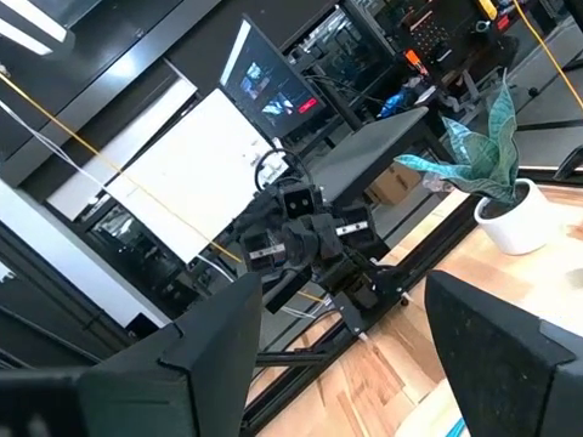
Pixel (525,237) is at a depth of 1.9 ft.
The z-distance from the camera to pixel (386,105) is 9.6 ft.
The distance from the camera to pixel (41,186) is 12.1 ft.
From the lens, pixel (74,339) is about 10.1 ft away.
Pixel (198,81) lies at roughly 11.8 ft from the camera.
